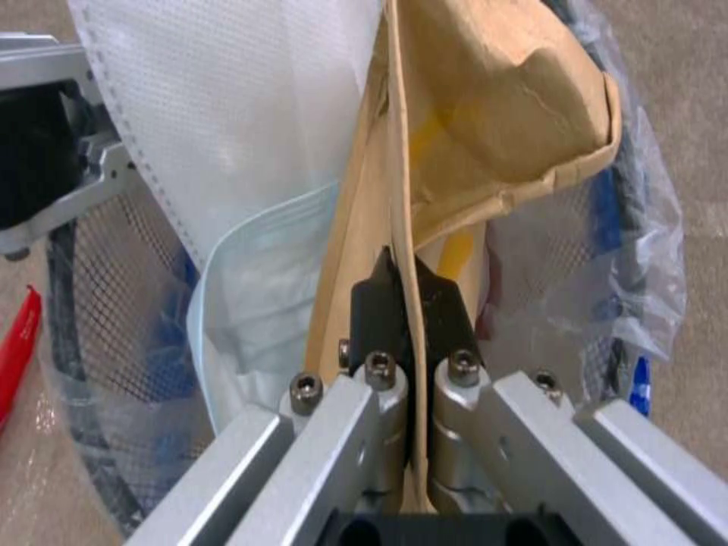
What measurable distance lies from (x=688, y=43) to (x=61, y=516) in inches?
39.87

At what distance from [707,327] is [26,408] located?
2.853ft

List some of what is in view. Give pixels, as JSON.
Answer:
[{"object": "brown cardboard scrap", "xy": [486, 113]}, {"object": "sole", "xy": [227, 113]}]

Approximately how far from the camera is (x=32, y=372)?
1.587ft

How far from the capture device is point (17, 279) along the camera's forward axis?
1.703ft

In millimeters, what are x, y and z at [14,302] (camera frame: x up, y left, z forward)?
(-34, 488, 510)

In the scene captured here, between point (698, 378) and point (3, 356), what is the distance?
857 mm

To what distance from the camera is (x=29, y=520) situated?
0.438m

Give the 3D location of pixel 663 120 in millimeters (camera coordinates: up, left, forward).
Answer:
(167, -443, 552)

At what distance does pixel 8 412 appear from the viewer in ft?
1.512

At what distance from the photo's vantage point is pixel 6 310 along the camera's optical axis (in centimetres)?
50.7

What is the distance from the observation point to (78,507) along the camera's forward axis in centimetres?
43.9

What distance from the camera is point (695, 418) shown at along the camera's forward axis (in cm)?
43.6

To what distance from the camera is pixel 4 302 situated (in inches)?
20.11

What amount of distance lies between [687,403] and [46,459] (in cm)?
78.2
